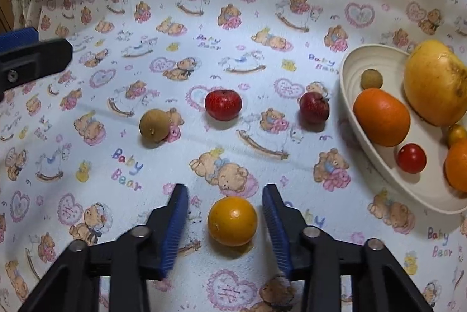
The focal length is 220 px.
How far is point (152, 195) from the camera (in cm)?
14.0
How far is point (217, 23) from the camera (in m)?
0.25
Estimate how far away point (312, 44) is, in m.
0.23
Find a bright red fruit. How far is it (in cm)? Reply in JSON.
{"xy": [223, 105], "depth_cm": 15.8}
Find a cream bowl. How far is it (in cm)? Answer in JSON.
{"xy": [347, 69], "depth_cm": 17.7}
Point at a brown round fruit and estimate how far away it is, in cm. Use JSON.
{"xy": [154, 124], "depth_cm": 15.2}
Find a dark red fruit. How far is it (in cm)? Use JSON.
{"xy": [314, 106], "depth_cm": 15.3}
